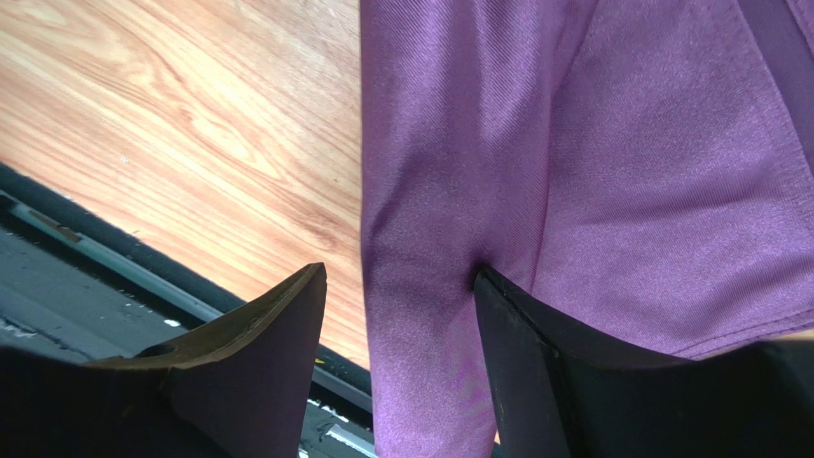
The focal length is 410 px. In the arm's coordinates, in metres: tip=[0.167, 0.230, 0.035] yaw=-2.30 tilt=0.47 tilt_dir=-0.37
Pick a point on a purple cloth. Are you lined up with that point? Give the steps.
Purple cloth: pixel (583, 158)
Going straight down, the gripper lands at: (400, 274)
Offset right in the picture ~ 0.061 m
Offset up in the picture ~ 0.040 m
Picture right, in the arm's axes = (cos(yaw), sin(yaw)) = (cos(-2.30), sin(-2.30)) = (-0.666, -0.746)
Picture up, in the arm's axes = (-sin(yaw), cos(yaw)) = (0.746, -0.666)
Move = offset right * picture right + offset up * picture up = 0.061 * (-0.666, -0.746) + 0.040 * (0.746, -0.666) = (-0.011, -0.072) m
Goal = tip + move = (0.167, 0.230) + (-0.011, -0.072) = (0.156, 0.158) m
Distance to move = sqrt((-0.011)**2 + (-0.072)**2) = 0.073 m
Lined up (within 0.02 m)? 0.073 >= 0.02, so no
